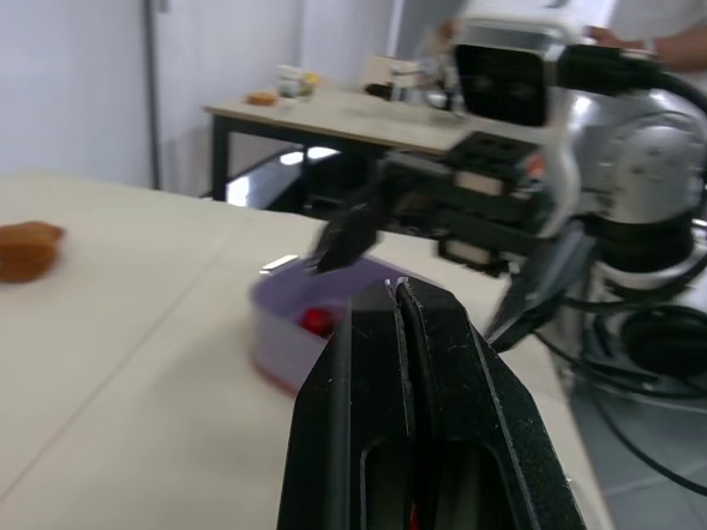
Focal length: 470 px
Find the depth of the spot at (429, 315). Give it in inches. Depth: 3.0 in.
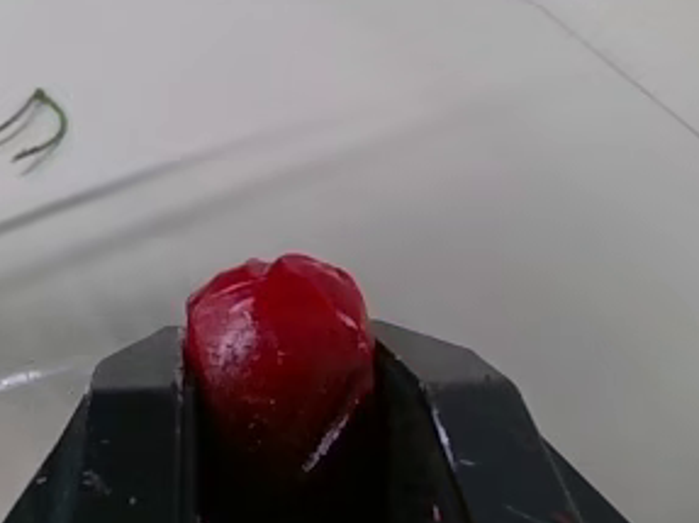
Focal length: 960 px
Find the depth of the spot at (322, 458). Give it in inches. Depth: 3.3 in.
